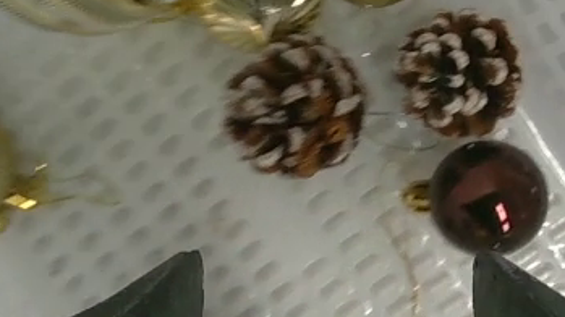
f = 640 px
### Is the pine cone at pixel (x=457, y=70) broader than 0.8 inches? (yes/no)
yes

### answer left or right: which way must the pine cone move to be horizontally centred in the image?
left

